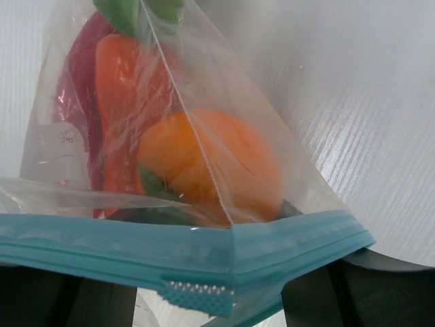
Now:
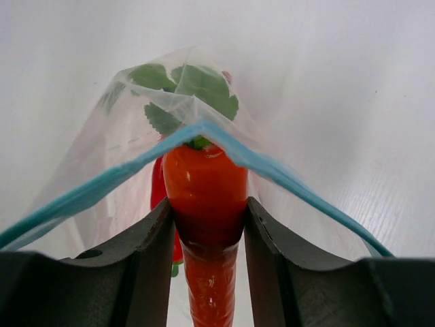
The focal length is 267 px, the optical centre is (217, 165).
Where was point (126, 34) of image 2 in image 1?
out of view
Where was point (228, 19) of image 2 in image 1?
out of view
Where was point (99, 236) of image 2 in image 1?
out of view
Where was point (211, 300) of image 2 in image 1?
moved
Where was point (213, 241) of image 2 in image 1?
moved
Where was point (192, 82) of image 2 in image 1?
out of view
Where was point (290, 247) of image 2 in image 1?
on the gripper
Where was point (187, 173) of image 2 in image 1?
moved
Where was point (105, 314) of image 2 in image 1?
on the gripper
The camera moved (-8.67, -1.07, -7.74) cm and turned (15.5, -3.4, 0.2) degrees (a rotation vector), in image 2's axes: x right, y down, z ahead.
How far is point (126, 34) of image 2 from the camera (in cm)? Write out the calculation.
Match in image 1: out of view, so can't triangulate
Depth: about 28.3 cm
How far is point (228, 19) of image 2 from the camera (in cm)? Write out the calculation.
Match in image 1: out of view, so can't triangulate
Depth: about 25.7 cm
